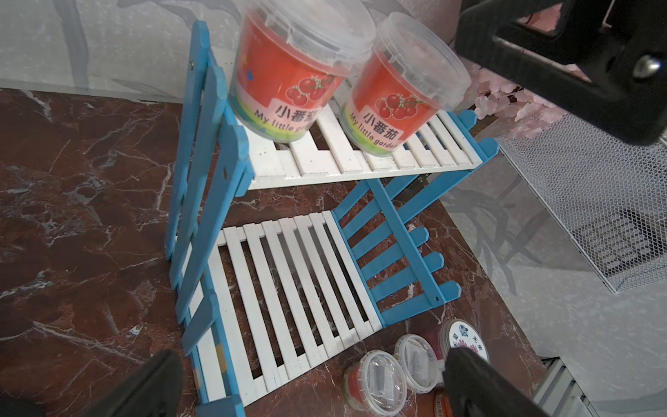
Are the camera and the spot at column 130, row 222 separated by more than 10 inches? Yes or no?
Yes

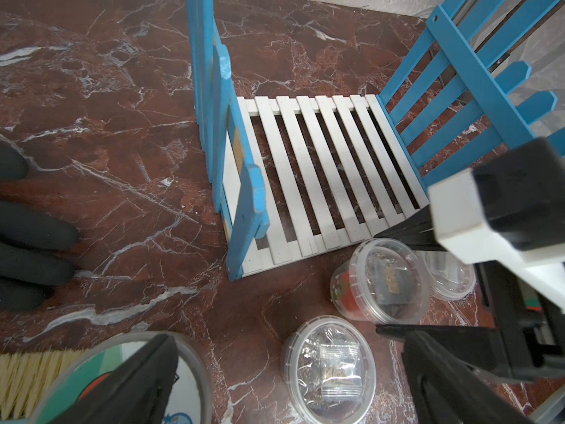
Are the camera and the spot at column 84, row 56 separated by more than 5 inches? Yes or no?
Yes

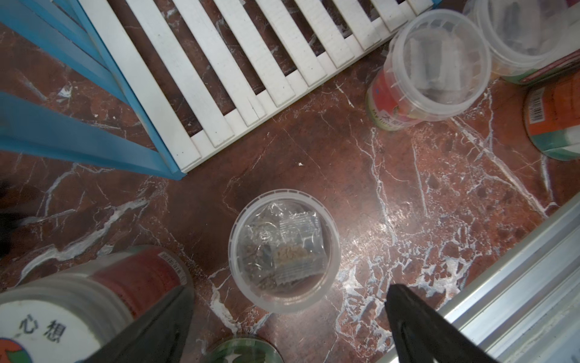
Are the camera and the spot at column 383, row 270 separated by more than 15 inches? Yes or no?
No

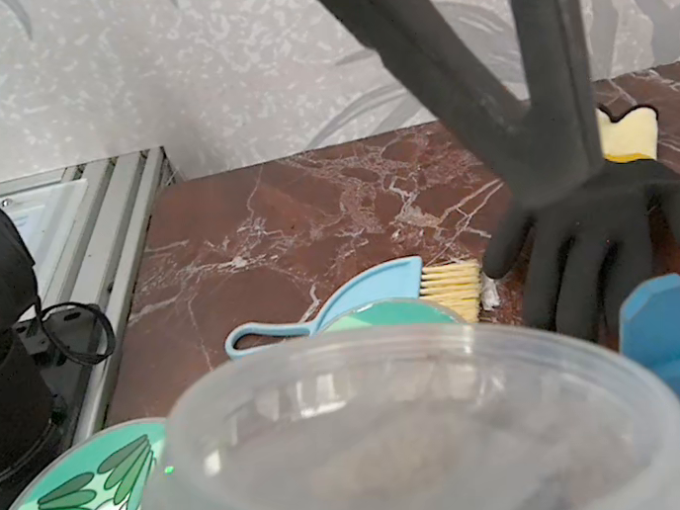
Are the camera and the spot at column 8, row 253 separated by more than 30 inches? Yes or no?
No

